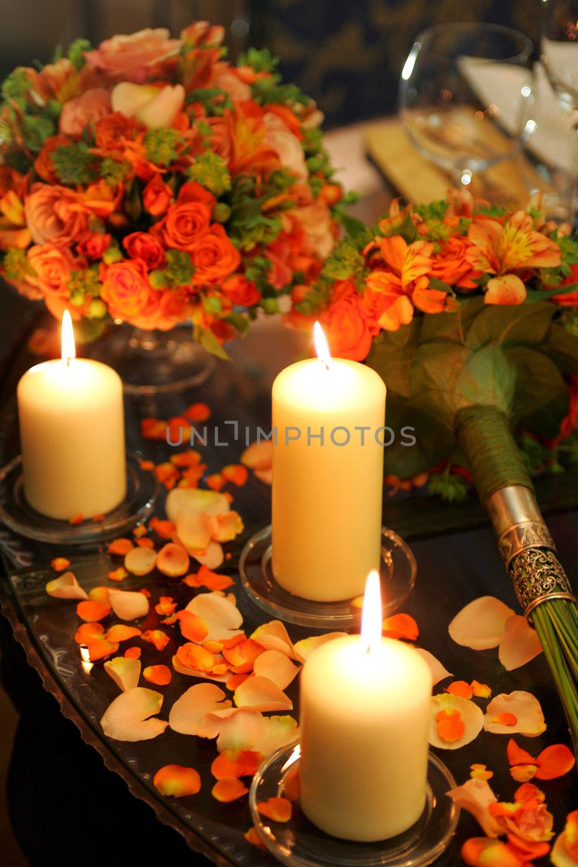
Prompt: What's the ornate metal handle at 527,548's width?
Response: 30 mm

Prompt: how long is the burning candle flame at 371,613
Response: 40 mm

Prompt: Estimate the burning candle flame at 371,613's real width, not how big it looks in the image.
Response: 10 mm

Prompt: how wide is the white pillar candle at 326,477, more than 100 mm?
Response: no

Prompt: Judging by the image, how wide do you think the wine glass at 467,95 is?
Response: 100 mm

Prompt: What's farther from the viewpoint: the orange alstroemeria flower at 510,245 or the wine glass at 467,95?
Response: the wine glass

